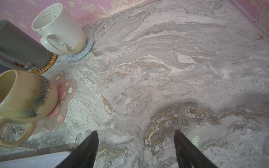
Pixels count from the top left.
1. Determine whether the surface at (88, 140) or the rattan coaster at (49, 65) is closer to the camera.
surface at (88, 140)
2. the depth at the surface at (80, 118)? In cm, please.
20.7
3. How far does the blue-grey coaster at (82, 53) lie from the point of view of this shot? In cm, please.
28.8
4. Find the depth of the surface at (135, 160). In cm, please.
15.1
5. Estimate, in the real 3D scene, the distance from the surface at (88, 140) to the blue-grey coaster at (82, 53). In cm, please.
27.2
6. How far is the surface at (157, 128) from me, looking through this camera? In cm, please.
16.1
